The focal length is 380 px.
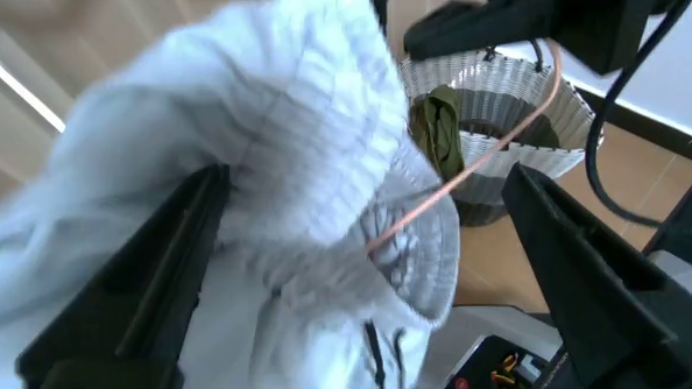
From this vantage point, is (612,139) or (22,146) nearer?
(22,146)

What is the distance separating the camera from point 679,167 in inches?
53.98

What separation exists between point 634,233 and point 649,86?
1.730 feet

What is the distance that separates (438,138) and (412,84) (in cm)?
30.6

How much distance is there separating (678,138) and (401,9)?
1.112 meters

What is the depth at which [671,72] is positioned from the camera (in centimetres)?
125.2

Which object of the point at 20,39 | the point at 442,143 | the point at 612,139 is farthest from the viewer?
the point at 612,139

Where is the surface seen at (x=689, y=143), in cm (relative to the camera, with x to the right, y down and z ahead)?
(120.6, -17.8, 135.4)

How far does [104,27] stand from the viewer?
0.573 m

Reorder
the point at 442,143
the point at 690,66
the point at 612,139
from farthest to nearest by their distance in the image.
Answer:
the point at 612,139
the point at 690,66
the point at 442,143

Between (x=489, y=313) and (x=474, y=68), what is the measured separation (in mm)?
693

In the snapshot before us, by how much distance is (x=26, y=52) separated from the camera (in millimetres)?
487

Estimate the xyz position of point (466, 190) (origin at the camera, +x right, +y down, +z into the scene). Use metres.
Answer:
(0.340, -0.013, 1.081)

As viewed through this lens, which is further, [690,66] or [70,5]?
[690,66]

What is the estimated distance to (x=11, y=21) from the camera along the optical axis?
0.480 meters

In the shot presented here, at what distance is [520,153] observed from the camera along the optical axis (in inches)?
35.77

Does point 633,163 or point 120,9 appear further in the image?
point 633,163

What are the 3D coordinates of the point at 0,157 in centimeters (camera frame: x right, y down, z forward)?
(-54.0, -5.7, 58.0)

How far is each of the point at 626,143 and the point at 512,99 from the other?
0.610m

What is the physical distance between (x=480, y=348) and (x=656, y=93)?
1108 mm

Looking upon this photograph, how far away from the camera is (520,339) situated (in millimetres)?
931

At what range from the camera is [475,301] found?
115.0 centimetres

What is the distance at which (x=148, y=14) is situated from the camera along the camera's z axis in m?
0.586
